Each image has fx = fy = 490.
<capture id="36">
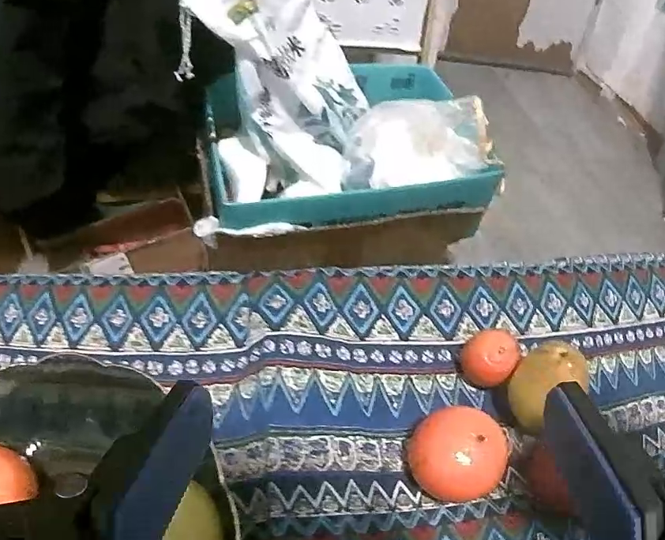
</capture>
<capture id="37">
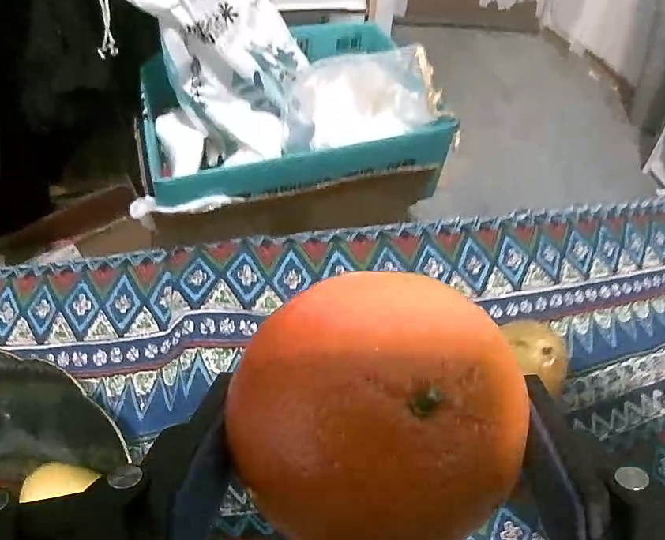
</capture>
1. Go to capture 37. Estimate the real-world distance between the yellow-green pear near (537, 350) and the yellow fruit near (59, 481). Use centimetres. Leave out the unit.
27.5
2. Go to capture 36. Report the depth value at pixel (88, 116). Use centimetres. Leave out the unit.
56.8
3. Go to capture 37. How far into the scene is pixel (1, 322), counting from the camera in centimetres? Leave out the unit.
32.1
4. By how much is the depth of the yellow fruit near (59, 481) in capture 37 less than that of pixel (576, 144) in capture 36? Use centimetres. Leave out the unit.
112.7
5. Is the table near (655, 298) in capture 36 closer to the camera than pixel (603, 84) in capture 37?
yes
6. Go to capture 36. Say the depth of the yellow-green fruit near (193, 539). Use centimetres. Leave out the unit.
22.8
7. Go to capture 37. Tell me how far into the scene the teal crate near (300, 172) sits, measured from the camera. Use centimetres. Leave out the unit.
49.8
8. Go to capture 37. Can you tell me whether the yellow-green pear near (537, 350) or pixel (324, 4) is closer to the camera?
yellow-green pear near (537, 350)
